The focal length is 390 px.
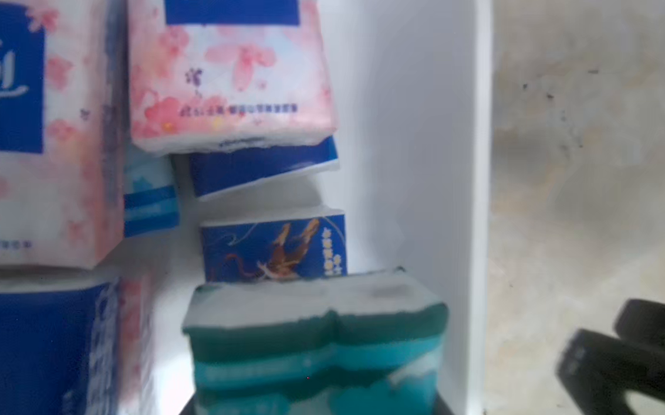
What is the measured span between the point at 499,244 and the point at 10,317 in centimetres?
19.4

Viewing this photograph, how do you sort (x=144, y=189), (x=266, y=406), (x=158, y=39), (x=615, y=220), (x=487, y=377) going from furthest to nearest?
(x=615, y=220), (x=487, y=377), (x=144, y=189), (x=158, y=39), (x=266, y=406)

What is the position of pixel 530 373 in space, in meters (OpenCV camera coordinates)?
(0.103, 0.080, 0.214)

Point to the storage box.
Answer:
(422, 82)

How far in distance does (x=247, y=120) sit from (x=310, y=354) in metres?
0.06

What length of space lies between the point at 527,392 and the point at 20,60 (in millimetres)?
246

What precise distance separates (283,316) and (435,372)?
29 millimetres

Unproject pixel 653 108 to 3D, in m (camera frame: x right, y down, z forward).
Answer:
(0.187, -0.055, 0.232)

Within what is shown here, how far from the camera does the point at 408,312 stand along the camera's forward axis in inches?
2.76

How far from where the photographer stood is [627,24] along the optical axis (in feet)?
0.73

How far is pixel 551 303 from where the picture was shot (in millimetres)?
216

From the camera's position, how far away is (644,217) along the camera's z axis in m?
0.23

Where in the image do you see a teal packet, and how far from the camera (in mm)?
(318,350), 69 mm

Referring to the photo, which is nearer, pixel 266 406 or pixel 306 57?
pixel 266 406

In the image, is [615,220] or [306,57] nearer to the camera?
[306,57]

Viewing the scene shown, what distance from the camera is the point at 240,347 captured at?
2.64 inches

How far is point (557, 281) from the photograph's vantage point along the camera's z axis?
216 millimetres

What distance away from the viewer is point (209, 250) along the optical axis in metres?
0.13

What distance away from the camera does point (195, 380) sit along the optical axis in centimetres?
6.9
